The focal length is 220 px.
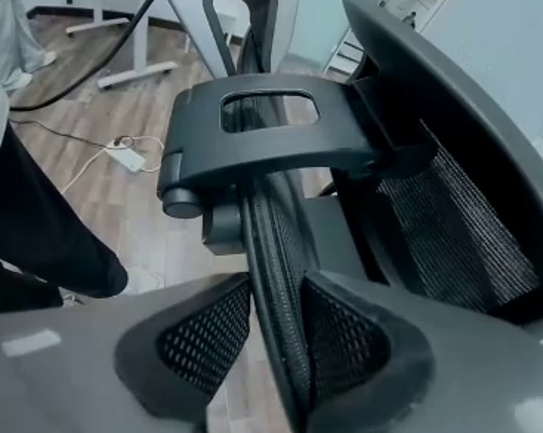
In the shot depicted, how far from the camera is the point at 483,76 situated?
82.6 centimetres

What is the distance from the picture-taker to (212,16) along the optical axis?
120mm

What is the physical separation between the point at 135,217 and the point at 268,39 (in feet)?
3.72

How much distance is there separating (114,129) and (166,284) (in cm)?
97.3

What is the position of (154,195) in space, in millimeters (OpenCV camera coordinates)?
(-616, -91, 1116)

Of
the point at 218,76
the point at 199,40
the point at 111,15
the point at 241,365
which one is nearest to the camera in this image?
the point at 199,40

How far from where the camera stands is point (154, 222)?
3.505 ft

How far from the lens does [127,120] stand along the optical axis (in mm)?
1215

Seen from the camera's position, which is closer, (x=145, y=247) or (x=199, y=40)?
(x=199, y=40)

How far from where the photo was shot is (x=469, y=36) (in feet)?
2.66

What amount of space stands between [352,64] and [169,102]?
276.2cm

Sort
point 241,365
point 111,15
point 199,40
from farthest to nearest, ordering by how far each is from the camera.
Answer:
point 111,15, point 241,365, point 199,40

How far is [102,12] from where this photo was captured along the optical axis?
1295 mm

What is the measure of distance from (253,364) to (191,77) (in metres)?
1.97

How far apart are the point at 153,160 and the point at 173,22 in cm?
176.5

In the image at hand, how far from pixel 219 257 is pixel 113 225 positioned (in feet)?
1.79

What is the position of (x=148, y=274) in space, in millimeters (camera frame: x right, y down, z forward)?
(-549, 276, 966)

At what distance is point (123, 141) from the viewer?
1140mm

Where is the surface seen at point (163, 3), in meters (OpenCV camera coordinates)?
(-1.128, -2.022, 1.471)

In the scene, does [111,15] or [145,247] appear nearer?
[145,247]

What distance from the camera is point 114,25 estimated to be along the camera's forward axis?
59.27 inches

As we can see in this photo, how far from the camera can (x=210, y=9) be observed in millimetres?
117
